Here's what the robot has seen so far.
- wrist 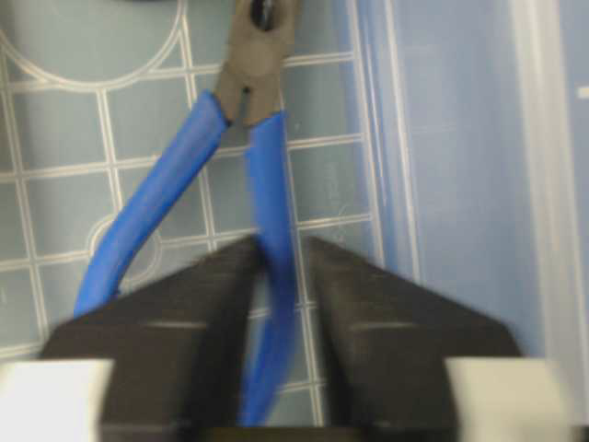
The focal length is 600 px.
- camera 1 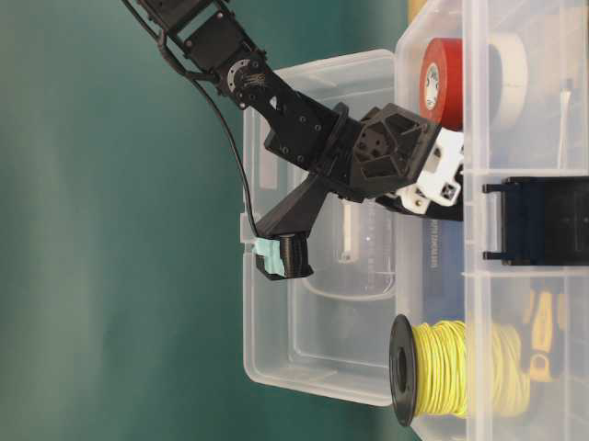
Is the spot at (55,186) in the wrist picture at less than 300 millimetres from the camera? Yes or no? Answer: Yes.
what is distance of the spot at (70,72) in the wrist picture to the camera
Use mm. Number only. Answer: 174
